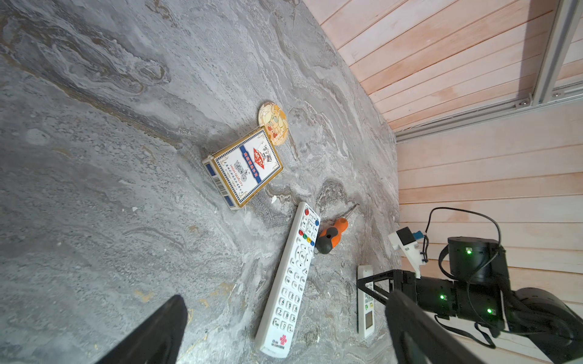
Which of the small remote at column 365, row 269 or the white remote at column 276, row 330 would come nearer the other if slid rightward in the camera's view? the white remote
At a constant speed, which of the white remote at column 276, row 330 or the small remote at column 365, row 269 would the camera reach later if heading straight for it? the small remote
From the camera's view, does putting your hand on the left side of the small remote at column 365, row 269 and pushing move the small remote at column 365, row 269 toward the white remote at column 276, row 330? no
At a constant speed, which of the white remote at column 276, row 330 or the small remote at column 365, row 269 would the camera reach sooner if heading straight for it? the white remote
